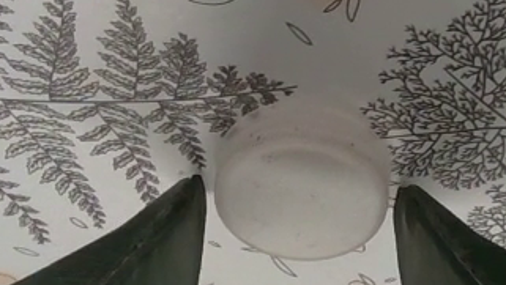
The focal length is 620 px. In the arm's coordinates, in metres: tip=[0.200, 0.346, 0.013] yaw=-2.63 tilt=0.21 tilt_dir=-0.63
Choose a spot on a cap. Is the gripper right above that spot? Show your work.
Cap: at (303, 177)
Spot straight below the gripper: (298, 193)
Gap right in the picture ≈ 0.002 m
Gap up in the picture ≈ 0.012 m
Picture right, in the arm's axes = (cos(yaw), sin(yaw)) = (cos(-2.63), sin(-2.63)) = (-0.872, -0.490)
Picture up, in the arm's axes = (-sin(yaw), cos(yaw)) = (0.490, -0.872)
Move = gap right × picture right + gap up × picture up = 0.002 × (-0.872, -0.490) + 0.012 × (0.490, -0.872) = (0.004, -0.011) m
New position = tip + move = (0.200, 0.346) + (0.004, -0.011) = (0.204, 0.335) m
Distance to move = √(0.004² + (-0.011)²) = 0.012 m
Lined up (within 0.02 m)? 0.012 < 0.02, so yes
